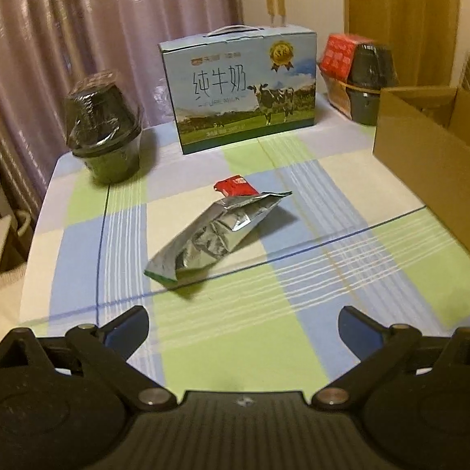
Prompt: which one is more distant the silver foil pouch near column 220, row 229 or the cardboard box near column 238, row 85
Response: cardboard box

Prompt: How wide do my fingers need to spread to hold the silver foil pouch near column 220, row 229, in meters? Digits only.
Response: 0.058

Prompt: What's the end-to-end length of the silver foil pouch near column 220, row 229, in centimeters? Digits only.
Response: 16.4

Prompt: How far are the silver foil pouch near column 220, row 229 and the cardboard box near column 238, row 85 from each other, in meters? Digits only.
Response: 0.286

